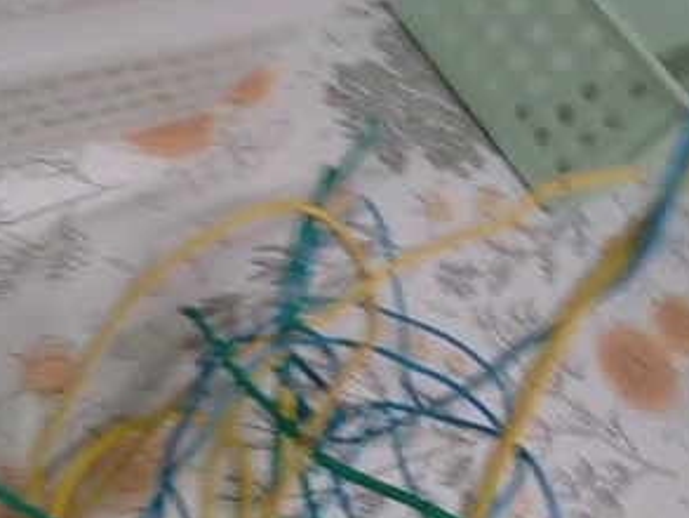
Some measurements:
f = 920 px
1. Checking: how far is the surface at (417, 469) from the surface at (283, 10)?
15.7 cm
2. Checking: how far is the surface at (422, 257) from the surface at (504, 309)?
3.9 cm
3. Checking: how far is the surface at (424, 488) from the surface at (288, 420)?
5.4 cm
